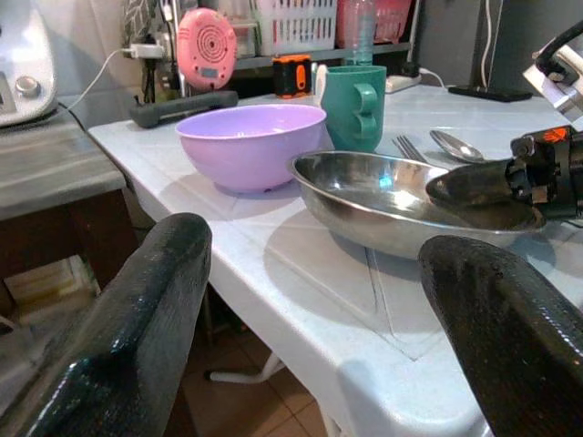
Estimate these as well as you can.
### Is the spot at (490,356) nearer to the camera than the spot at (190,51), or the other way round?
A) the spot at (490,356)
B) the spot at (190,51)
A

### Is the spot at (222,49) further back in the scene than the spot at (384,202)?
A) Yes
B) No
A

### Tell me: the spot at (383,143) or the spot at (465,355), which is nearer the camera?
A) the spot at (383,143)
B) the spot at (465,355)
B

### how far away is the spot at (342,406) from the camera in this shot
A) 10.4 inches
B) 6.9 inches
B

